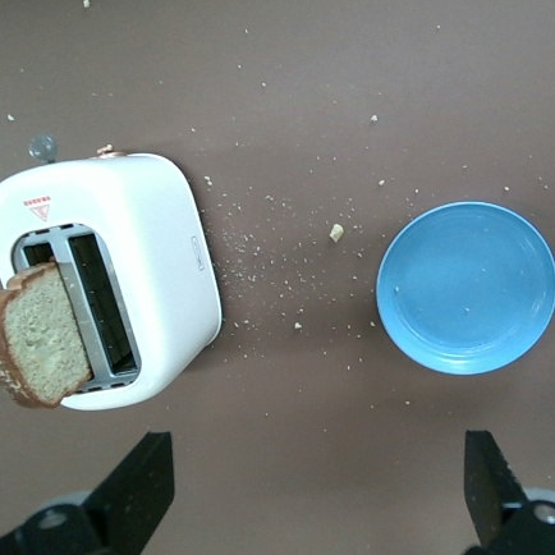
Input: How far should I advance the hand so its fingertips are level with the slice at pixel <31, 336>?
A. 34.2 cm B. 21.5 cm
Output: B
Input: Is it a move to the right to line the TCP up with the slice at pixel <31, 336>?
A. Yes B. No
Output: B
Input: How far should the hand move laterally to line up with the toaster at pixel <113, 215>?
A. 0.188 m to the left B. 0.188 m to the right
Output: A
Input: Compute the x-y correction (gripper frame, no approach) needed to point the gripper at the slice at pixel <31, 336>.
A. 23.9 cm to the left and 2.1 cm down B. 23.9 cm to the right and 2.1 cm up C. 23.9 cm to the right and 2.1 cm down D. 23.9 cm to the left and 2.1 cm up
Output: A
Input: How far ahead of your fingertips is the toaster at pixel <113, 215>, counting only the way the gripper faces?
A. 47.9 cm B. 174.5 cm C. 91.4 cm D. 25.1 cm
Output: D
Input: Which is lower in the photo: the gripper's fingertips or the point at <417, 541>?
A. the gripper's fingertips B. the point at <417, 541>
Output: B
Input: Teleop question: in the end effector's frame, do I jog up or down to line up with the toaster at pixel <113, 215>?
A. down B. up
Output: B
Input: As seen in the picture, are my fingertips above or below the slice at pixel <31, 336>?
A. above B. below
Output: B
